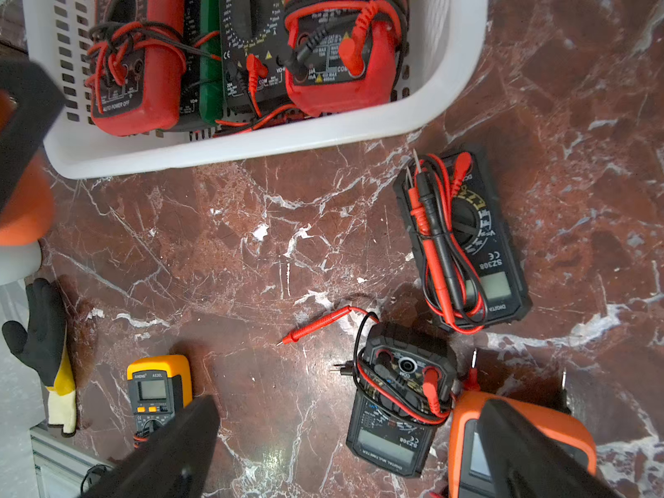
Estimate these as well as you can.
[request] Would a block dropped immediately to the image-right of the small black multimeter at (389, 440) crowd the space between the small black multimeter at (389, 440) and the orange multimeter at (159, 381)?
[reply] No.
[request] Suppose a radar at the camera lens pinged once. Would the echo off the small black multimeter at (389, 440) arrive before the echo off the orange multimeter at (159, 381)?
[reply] Yes.
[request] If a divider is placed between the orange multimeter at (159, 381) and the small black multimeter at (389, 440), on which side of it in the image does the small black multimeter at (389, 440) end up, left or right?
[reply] Right.
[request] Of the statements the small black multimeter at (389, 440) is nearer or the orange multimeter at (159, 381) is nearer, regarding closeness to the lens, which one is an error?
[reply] The orange multimeter is nearer.
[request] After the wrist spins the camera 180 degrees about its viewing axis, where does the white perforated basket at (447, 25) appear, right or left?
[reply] Left.
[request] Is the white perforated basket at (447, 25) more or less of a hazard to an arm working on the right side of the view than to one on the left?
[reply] More.
